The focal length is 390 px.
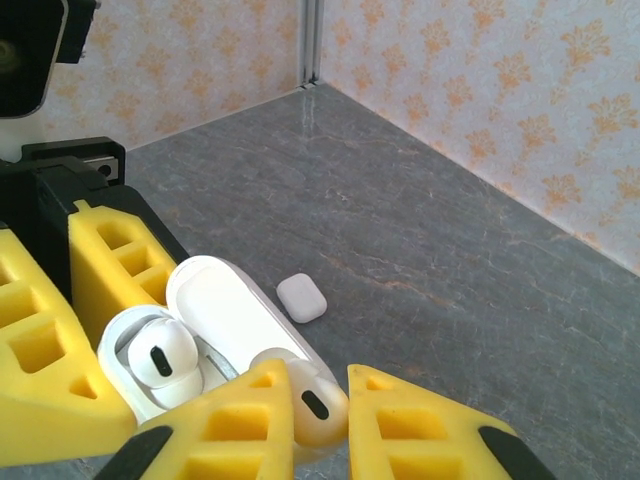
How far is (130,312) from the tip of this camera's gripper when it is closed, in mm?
54

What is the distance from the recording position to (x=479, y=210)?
1.943 ft

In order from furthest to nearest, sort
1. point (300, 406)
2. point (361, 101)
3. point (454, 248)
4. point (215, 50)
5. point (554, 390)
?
point (361, 101) > point (215, 50) > point (454, 248) > point (554, 390) > point (300, 406)

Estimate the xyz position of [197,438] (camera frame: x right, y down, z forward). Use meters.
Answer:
(-0.020, 0.032, 0.061)

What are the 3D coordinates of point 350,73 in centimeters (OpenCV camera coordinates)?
(5.5, -33.9, 80.9)

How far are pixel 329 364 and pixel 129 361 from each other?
344 millimetres

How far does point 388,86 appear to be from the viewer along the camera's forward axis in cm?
74.5

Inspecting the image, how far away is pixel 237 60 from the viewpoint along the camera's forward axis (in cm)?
76.7

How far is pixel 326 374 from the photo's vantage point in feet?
0.296

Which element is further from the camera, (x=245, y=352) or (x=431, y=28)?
(x=431, y=28)

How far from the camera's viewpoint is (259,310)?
0.100 metres

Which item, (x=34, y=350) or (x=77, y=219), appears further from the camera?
(x=77, y=219)

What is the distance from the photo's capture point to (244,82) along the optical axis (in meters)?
0.807

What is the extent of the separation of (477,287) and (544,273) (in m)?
0.103

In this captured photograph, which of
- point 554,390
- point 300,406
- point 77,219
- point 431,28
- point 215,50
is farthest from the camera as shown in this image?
point 215,50

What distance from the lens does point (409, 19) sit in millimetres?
651

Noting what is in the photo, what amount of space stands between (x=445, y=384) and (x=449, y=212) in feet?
0.879

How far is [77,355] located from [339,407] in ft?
0.213

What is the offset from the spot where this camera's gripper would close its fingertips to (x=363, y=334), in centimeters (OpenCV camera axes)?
(4.4, 7.5, 34.7)

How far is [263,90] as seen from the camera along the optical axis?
849 mm

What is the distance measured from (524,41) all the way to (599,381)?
0.440 metres

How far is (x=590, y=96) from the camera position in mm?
500

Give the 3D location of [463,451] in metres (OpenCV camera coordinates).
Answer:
(0.021, 0.032, 0.057)

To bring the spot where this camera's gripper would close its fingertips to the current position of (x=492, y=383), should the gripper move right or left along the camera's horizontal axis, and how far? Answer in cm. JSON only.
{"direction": "right", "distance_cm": 17.8}

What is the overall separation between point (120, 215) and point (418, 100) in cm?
66.9

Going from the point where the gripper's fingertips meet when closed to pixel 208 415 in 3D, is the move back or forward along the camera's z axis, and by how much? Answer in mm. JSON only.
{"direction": "back", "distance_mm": 26}
